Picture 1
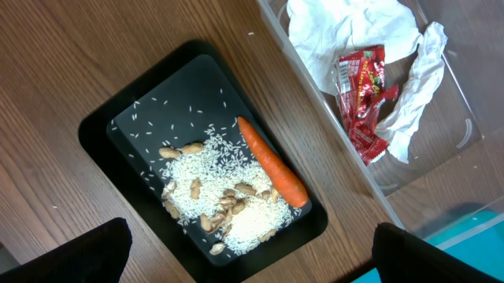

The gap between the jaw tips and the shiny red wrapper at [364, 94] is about 10.0 in.
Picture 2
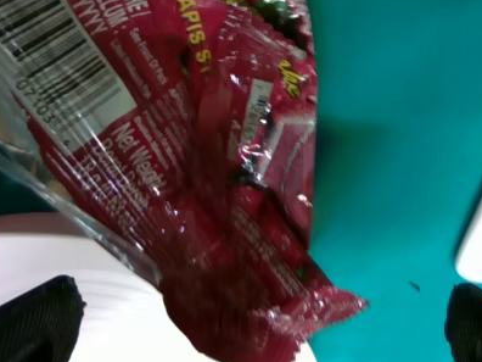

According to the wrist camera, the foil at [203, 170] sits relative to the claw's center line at 1.1 in up.
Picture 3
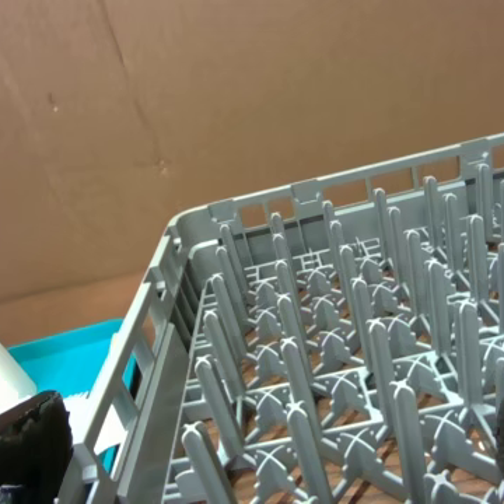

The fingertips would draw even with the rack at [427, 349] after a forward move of 8.7 in.
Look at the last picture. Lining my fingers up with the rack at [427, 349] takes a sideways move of 4.4 in right.
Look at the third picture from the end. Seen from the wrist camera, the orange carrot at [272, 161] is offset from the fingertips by 0.9 in right.
